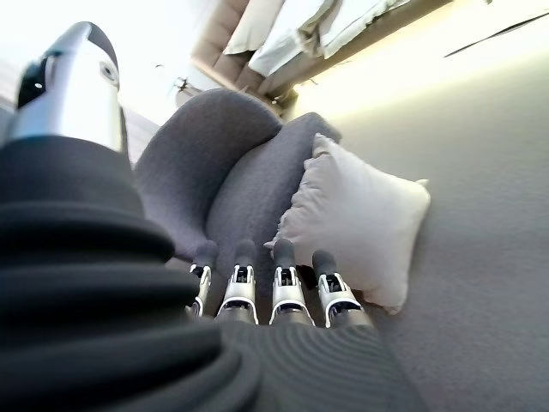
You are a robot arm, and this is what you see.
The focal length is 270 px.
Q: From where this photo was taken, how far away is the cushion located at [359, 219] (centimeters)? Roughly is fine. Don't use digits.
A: Seventy-two centimetres
